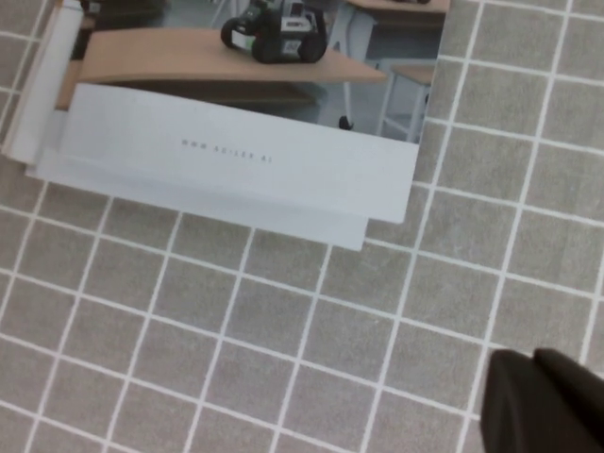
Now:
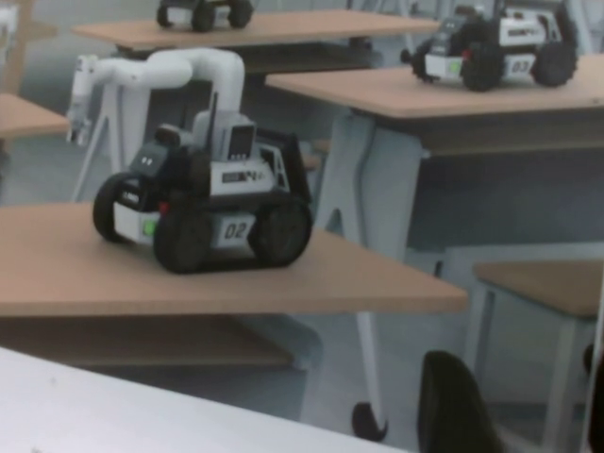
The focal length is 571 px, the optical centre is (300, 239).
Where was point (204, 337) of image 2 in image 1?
[275, 90]
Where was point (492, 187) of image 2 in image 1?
[399, 37]
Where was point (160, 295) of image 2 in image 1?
[255, 72]
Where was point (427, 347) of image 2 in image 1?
[371, 96]
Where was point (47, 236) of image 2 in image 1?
[194, 43]
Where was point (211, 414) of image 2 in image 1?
[278, 121]
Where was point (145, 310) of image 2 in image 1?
[249, 77]
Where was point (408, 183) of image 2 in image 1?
[367, 33]
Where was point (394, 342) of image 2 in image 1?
[357, 93]
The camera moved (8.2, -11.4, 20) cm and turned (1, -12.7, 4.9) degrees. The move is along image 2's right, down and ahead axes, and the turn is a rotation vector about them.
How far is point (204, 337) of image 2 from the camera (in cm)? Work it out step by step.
In image 1: (275, 90)
Lens distortion: small
Corrected for the turn = (275, 90) rotated by (-1, 12.7, -4.9) degrees = (390, 96)
Disparity in y = 96 - 337 = -241 px
Pixels from centre = 96 - 239 = -143 px
Depth = (focal length × move down - pixels from centre × move ahead) / disparity = (571 × (-11.4) - (-143) × 20) / (-241) = (-6509.4 - (-2860)) / (-241) = -3649.4 / (-241) = 15.1 cm
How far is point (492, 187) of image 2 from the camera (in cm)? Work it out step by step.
In image 1: (399, 37)
Lens distortion: small
Corrected for the turn = (399, 37) rotated by (-1, 12.7, -4.9) degrees = (517, 22)
Disparity in y = 22 - 187 = -165 px
Pixels from centre = 22 - 239 = -217 px
Depth = (focal length × move down - pixels from centre × move ahead) / disparity = (571 × (-11.4) - (-217) × 20) / (-165) = (-6509.4 - (-4340)) / (-165) = -2169.4 / (-165) = 13.1 cm
